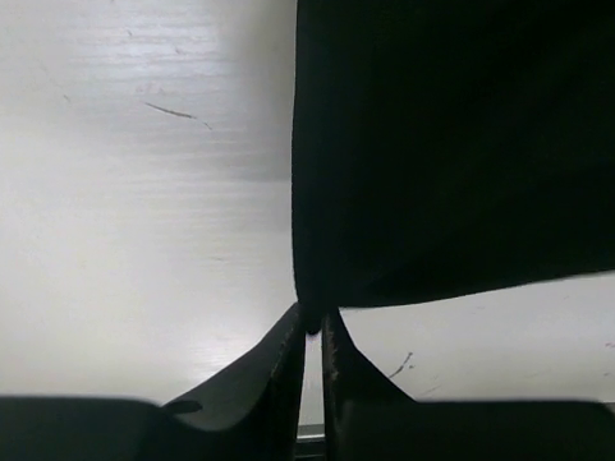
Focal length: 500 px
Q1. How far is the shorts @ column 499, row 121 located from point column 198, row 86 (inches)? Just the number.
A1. 4

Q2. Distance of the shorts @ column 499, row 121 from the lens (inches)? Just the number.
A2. 6

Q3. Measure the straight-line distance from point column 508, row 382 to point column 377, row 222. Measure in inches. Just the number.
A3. 7

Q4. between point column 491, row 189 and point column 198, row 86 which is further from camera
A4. point column 491, row 189

